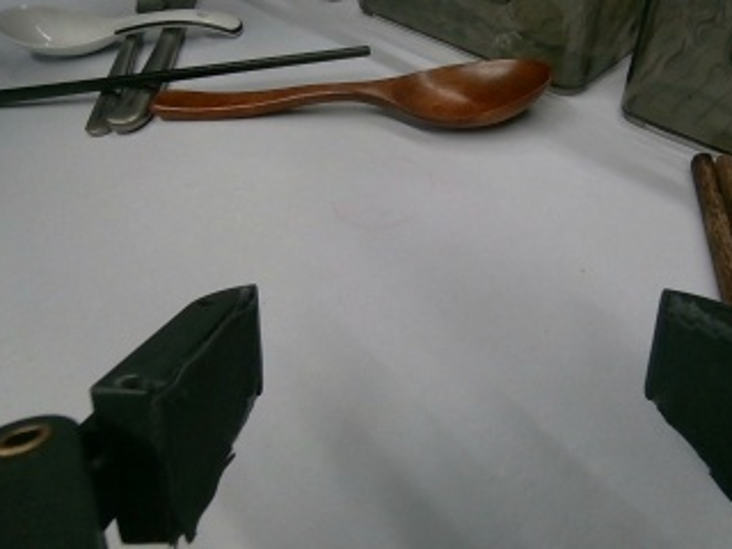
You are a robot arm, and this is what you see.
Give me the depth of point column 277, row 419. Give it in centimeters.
13.7 centimeters
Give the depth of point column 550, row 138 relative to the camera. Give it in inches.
7.6 inches
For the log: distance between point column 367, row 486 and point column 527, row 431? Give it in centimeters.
4.2 centimeters
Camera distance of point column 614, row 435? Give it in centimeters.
11.8 centimeters
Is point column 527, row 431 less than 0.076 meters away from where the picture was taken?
no
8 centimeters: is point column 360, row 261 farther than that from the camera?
yes
